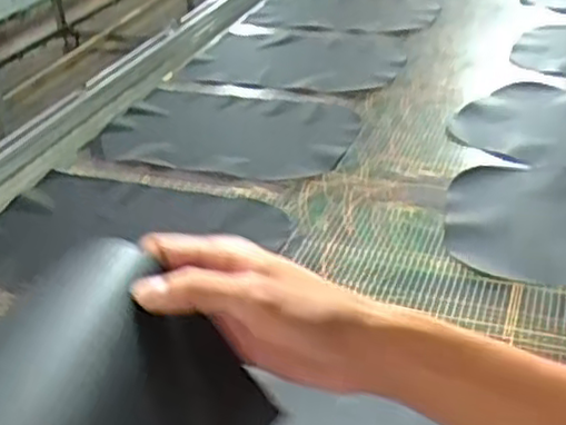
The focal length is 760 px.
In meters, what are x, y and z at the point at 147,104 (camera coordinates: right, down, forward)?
(-0.279, -0.223, 1.575)

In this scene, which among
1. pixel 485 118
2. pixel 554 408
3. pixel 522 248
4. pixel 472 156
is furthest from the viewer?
pixel 485 118

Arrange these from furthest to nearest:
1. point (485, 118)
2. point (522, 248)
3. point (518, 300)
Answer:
point (485, 118)
point (522, 248)
point (518, 300)

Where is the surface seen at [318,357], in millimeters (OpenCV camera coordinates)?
(18, 72, 379)

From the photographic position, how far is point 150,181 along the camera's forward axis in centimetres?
132.6

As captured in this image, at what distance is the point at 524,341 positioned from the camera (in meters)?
0.942

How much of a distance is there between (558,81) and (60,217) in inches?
42.08

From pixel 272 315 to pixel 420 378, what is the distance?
8.3cm

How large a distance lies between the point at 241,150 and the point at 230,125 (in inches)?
4.87

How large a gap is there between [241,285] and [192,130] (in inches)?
45.77

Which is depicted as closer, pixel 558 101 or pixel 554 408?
pixel 554 408

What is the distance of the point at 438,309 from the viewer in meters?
1.018

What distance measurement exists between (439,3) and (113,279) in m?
1.826

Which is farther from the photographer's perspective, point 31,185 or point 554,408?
point 31,185

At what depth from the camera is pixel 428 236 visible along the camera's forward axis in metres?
1.146

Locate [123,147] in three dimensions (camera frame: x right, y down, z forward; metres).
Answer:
(-0.305, -0.125, 1.473)

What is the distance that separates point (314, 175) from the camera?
131.1 centimetres

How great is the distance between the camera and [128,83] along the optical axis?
1.680 meters

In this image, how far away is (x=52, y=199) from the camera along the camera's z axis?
1299mm

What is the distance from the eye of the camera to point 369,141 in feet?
4.656

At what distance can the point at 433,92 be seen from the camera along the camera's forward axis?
5.200 ft

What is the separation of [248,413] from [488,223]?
2.764 feet
